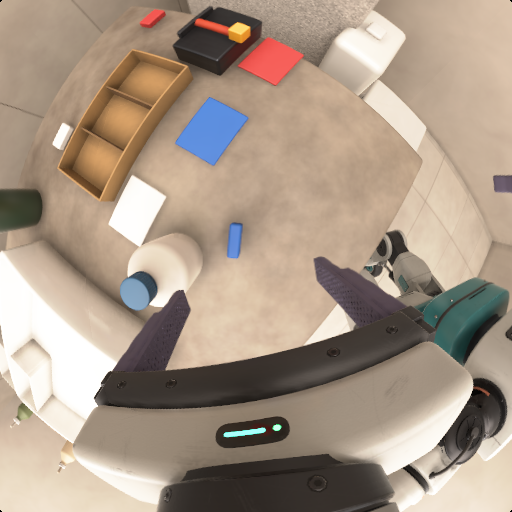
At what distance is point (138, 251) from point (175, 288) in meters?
0.07

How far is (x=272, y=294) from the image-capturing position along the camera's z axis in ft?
1.22

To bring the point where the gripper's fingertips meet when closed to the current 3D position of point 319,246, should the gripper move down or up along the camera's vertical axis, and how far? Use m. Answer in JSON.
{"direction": "up", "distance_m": 0.045}

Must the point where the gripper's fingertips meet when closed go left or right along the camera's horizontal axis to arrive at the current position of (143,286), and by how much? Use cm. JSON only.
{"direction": "left", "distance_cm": 10.4}

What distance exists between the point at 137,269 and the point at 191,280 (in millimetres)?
76

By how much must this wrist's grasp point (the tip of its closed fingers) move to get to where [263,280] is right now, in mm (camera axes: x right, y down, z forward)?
(18, 13, 158)

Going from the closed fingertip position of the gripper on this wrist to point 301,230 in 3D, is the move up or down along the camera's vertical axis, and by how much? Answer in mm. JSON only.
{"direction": "up", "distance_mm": 70}

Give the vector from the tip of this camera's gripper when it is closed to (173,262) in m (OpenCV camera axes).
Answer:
(-0.090, -0.021, 0.033)

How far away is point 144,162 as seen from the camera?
311 millimetres

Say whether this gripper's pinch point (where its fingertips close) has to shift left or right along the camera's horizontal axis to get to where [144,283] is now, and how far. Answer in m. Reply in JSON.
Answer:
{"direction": "left", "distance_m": 0.104}

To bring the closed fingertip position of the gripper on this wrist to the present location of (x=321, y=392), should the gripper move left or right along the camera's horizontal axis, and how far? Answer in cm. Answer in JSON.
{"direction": "right", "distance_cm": 2.3}

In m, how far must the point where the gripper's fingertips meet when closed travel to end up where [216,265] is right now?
0.16

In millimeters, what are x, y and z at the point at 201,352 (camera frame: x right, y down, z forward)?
(-108, 191, 393)

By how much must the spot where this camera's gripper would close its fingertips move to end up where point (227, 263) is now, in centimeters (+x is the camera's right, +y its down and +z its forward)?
(-4.2, -1.6, 14.9)

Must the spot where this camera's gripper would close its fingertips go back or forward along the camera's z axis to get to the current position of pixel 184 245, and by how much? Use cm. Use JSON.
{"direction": "forward", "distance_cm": 7.9}

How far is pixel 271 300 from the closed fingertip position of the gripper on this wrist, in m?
0.18

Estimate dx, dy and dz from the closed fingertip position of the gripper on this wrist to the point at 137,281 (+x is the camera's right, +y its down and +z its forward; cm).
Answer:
(-11.0, -0.4, -1.7)

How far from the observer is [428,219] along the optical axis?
1.22 m

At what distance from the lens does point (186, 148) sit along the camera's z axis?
30.5cm

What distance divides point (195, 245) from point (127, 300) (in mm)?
152
